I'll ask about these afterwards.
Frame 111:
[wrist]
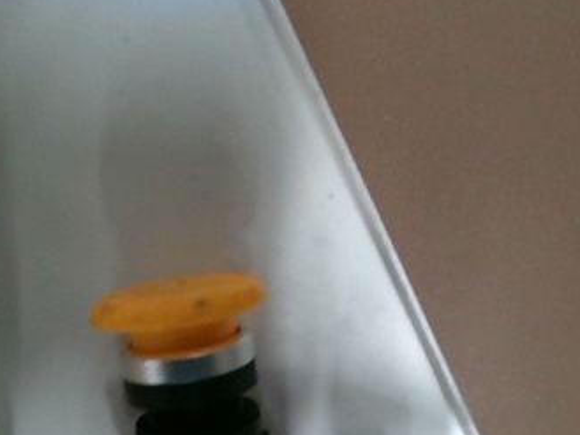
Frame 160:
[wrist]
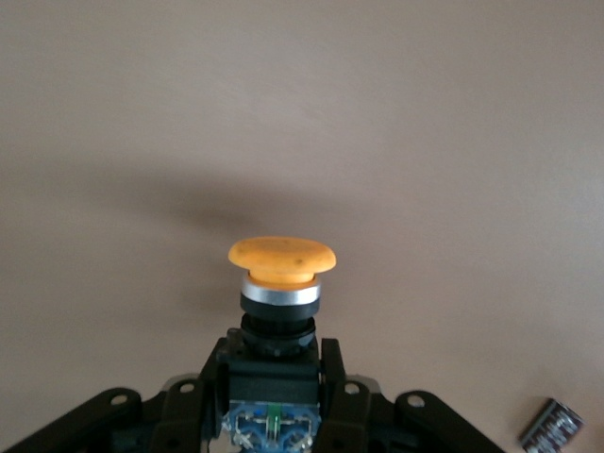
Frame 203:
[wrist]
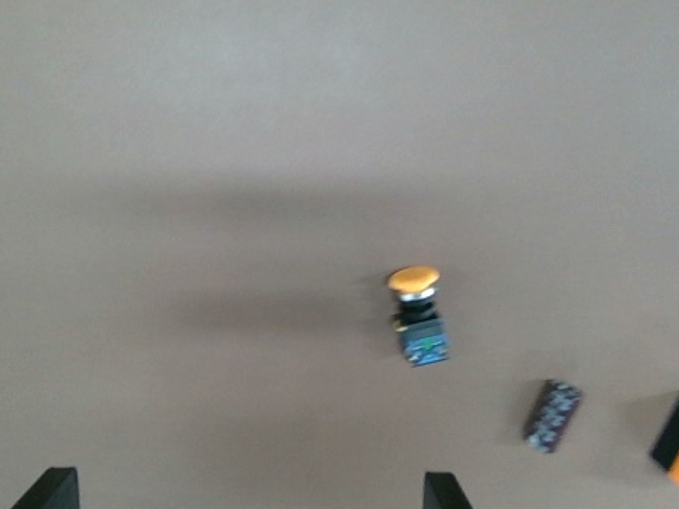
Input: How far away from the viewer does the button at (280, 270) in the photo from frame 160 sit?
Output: 12.5 centimeters
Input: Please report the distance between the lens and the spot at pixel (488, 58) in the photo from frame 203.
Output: 48.2 centimeters
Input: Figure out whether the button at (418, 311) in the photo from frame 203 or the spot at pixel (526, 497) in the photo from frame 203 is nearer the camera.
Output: the button at (418, 311) in the photo from frame 203
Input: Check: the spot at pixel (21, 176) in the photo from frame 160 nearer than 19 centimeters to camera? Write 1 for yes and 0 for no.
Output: 0
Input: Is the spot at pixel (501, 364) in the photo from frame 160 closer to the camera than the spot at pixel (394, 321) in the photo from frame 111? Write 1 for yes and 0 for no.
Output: 0
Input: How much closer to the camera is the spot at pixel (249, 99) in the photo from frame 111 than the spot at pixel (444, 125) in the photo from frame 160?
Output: 12.8 centimeters
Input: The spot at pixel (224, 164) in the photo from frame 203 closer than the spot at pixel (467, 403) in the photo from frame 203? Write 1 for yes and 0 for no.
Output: 1
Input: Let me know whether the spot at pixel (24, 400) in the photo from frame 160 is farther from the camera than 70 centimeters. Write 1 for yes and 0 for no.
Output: 0
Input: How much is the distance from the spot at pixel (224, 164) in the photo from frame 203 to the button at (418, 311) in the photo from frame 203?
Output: 20.2 centimeters
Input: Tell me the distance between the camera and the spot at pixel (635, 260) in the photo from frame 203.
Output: 53.5 centimeters
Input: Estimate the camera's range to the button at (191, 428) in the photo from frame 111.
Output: 14.4 centimeters
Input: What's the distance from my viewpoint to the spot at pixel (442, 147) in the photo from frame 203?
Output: 49.5 centimeters
